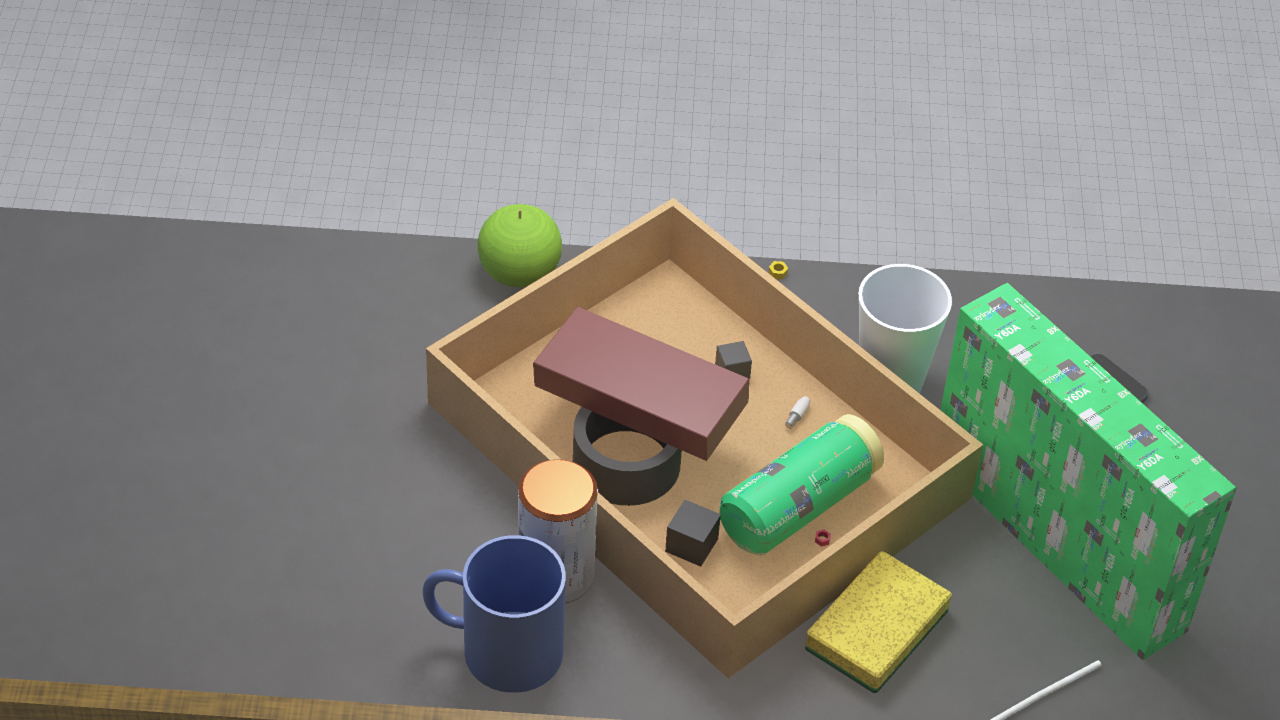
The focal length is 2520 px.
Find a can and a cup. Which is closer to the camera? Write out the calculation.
Can: pixel (562, 517), depth ≈ 207.1 cm
Cup: pixel (903, 319), depth ≈ 232.9 cm
Compare the depths: 207.1 < 232.9
Answer: can
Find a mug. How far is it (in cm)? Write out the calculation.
Position in the image: (508, 589)
Edges: (475, 550), (549, 679)
Apparent size = √((549 − 475)² + (679 − 550)²) = 149 px
Actual size ≈ 12.7 cm
Distance from the camera = focal length × actual size ÷ apparent size = 2520 × 12.7 ÷ 149 = 214.8 cm
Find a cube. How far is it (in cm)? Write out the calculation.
Position in the image: (692, 533)
Edges: (681, 558), (703, 507)
Apparent size = √((703 − 681)² + (558 − 507)²) = 56 px
Actual size ≈ 4.9 cm
Distance from the camera = focal length × actual size ÷ apparent size = 2520 × 4.9 ÷ 56 = 220.5 cm
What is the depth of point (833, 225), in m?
3.463
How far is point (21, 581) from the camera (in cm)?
215.4
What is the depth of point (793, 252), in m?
3.425
